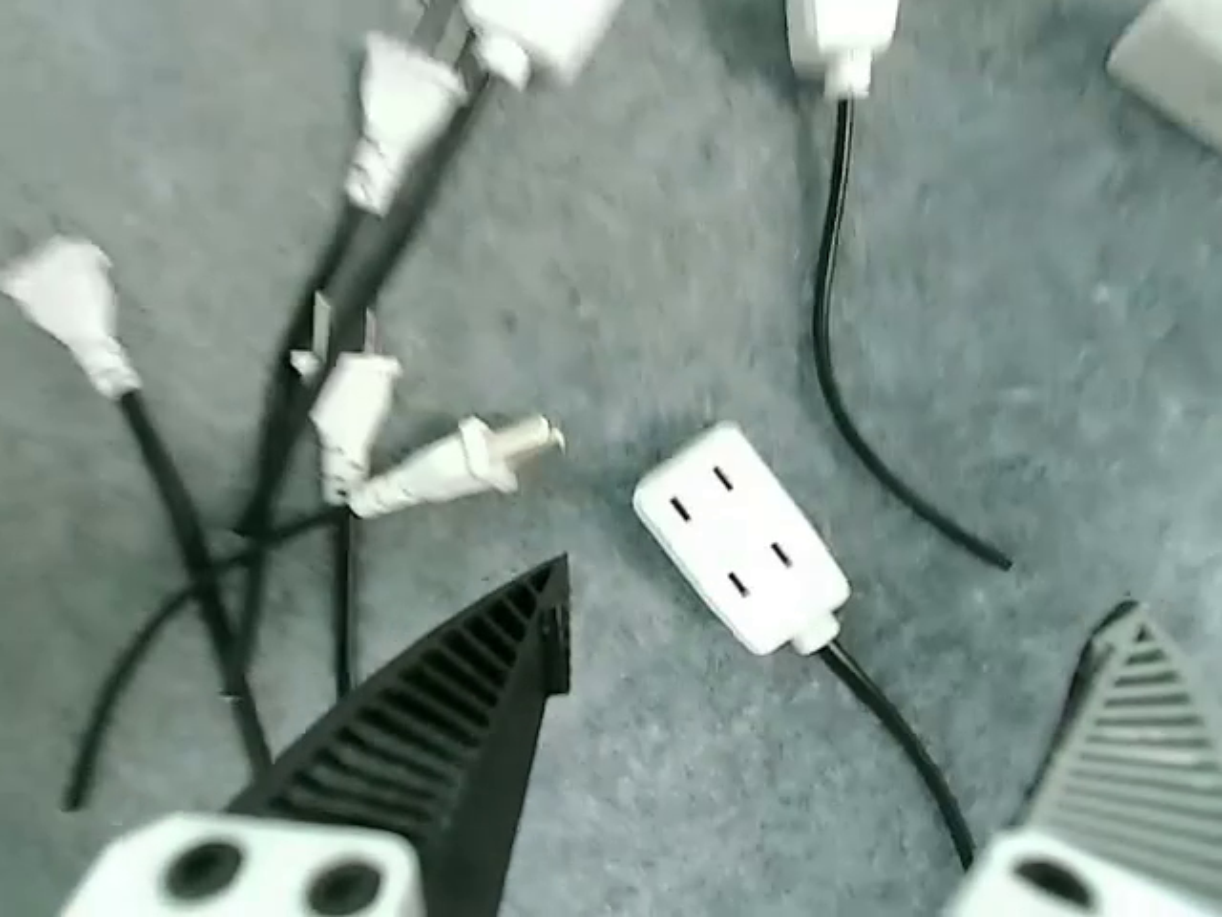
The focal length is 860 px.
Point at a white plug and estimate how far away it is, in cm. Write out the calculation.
Pixel: (715, 507)
Edge pixels: (677, 455), (820, 649)
Span in the image = sqrt((820 - 677)^2 + (649 - 455)^2) = 241 px
Actual span ≈ 5.8 cm
Distance from the camera = focal length * actual span / span in the image = 860 * 5.8 / 241 = 20.7 cm
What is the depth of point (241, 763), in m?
0.232
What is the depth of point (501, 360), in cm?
21.8
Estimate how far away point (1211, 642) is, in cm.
20.1
